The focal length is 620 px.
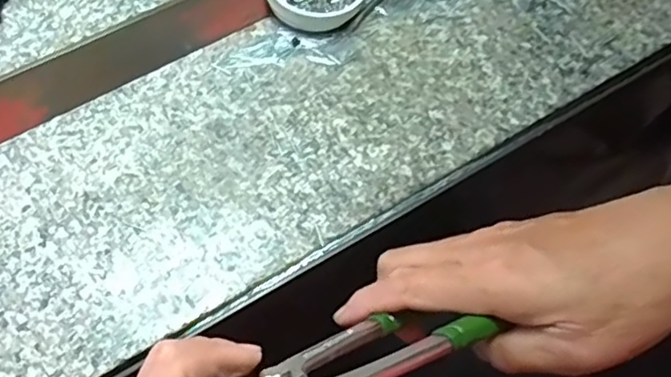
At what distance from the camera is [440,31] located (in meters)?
0.477

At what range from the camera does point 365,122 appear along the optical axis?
1.396ft

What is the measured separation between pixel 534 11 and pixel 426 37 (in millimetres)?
88

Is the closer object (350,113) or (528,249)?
(528,249)

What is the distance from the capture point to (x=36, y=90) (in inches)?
14.69

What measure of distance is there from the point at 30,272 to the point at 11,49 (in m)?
0.173

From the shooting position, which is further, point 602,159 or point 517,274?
point 602,159

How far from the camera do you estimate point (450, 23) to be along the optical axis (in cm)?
48.3

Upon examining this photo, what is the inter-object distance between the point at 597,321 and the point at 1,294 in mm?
291

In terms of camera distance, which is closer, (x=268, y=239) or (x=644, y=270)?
(x=644, y=270)

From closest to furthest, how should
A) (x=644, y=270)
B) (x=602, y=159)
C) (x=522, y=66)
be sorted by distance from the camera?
(x=644, y=270), (x=522, y=66), (x=602, y=159)

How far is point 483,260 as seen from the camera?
0.301m

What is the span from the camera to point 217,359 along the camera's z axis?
0.232m

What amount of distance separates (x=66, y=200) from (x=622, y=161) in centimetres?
77.0

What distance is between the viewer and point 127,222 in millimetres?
357

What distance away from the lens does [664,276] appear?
28.9cm

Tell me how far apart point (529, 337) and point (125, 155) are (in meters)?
0.244

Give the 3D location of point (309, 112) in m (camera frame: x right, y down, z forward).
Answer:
(-0.020, -0.051, 0.421)

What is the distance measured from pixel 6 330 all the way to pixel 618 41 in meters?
0.456

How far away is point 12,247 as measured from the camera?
334mm

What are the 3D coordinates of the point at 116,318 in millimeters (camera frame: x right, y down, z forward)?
(-121, 73, 329)

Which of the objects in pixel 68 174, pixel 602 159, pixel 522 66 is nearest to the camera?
pixel 68 174

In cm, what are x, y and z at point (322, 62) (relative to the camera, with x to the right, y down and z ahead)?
(-1.2, -8.9, 44.3)
